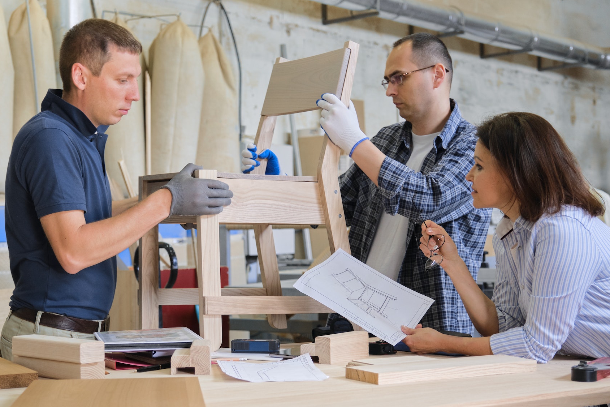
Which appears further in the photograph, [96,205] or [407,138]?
[407,138]

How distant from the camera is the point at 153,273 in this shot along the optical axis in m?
1.79

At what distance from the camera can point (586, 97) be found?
9028 millimetres

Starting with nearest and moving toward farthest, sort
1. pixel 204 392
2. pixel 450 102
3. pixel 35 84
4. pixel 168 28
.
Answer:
pixel 204 392, pixel 450 102, pixel 35 84, pixel 168 28

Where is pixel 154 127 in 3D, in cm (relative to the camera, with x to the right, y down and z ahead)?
(-108, -55, 465)

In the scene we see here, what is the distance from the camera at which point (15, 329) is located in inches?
60.5

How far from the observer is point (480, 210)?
1.92m

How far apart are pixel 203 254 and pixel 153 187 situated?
0.31m

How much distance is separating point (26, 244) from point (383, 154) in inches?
36.3

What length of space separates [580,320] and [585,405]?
0.95 feet

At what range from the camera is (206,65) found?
16.3 feet

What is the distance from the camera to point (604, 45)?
29.9 ft

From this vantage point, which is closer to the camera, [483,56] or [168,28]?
[168,28]

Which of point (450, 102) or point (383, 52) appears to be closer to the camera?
point (450, 102)

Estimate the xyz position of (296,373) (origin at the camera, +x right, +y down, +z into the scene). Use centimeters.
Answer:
(-2, 32, 123)

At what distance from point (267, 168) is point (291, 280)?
188 centimetres

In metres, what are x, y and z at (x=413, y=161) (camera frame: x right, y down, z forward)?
(0.34, -0.13, 2.03)

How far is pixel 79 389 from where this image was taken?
3.33 feet

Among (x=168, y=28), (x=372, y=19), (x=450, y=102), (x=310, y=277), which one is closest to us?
(x=310, y=277)

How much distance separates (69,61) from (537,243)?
1.20m

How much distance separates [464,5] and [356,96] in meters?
2.00

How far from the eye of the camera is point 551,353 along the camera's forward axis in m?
1.38

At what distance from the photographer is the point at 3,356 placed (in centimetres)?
160
